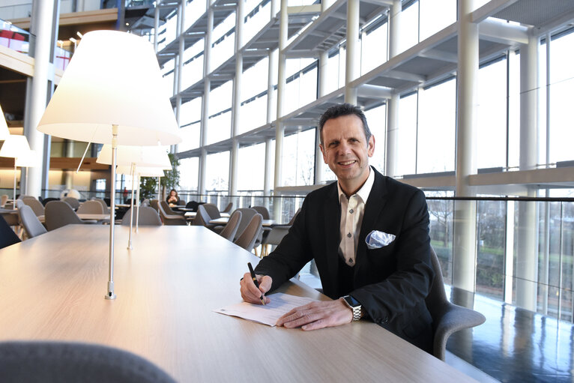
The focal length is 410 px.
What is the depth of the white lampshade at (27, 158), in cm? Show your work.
Edge pixels: (15, 160), (37, 160)
Real size ≈ 32.0 cm
Apparent size = 37 - 15 = 22 px
Depth = focal length × real size / apparent size = 410 × 32.0 / 22 = 596.4 cm
